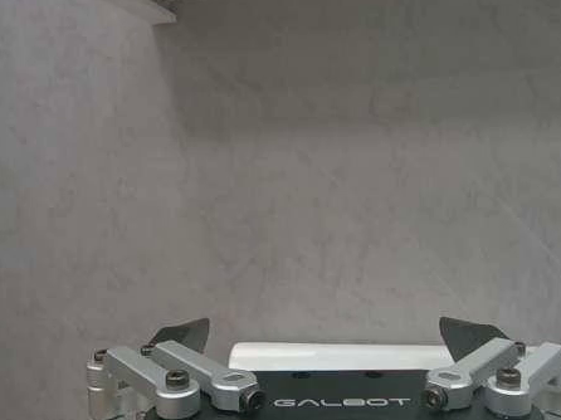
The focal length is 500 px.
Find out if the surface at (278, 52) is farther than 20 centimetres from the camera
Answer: yes
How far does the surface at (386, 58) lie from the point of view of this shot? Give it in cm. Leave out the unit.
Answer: 50.8
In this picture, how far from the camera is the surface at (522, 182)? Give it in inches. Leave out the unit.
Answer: 19.8
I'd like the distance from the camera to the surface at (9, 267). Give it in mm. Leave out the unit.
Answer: 636
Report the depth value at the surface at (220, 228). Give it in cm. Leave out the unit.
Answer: 57.2
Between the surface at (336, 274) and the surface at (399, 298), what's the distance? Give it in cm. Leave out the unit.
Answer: 7.5
